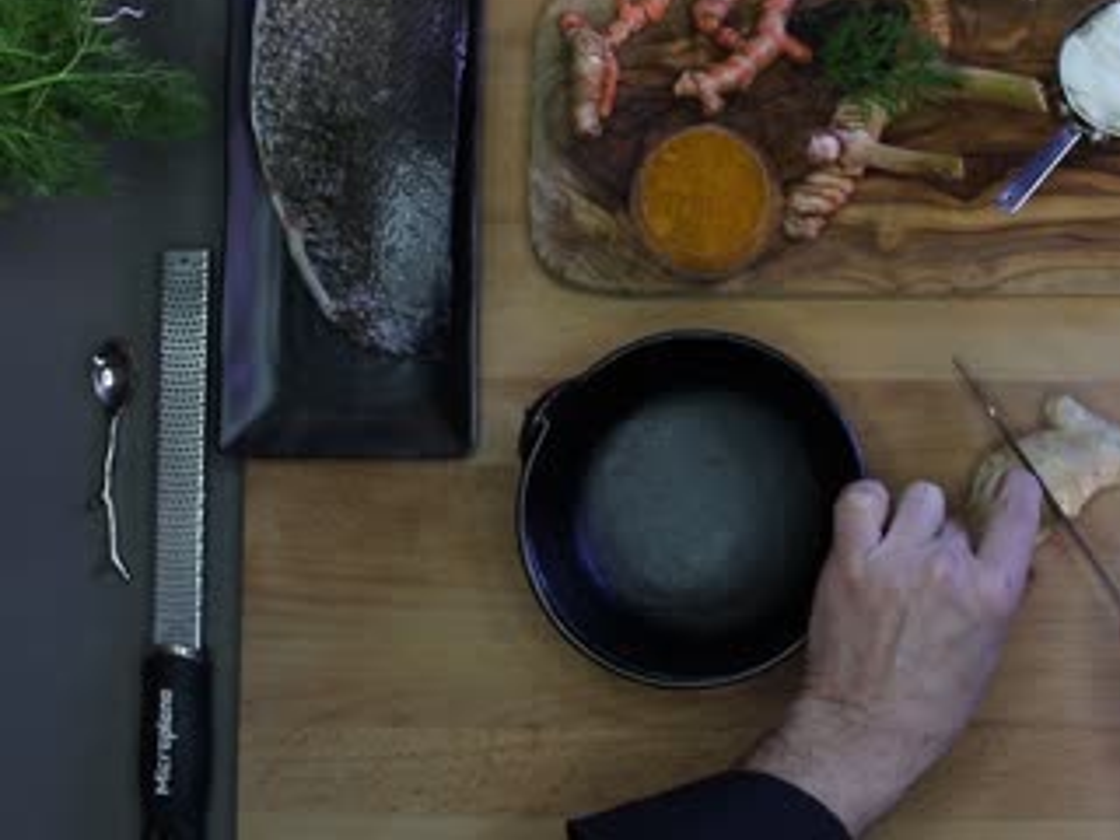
(1) The microplane grater — depth? Reply in plain English.
Solution: Around 4.2 feet.
(2) Let me know whether the chef's knife at <1044, 488> is farther from the camera than 7 feet.
Solution: no
(3) How much is the distance from the surface at <481, 495> to the metal spoon at <117, 407>? Reply in plain English.
Solution: Close to 0.6 feet.
(4) From where this photo was taken, how far away is the metal spoon? Reply in plain English.
Solution: Depth: 4.2 feet.
(5) How far apart are the sliced ginger piece at <1062, 460> and the microplane grater at <183, 449> in real space, point to point? Reply in plain English.
Solution: ~1.5 feet
(6) What's the camera depth reading for the sliced ginger piece? Reply in plain English.
Solution: 4.1 feet or so.
(7) Quick check: how far is the chef's knife at <1044, 488> from the surface at <782, 456>? Reply in plain English.
Solution: 0.4 feet or so.
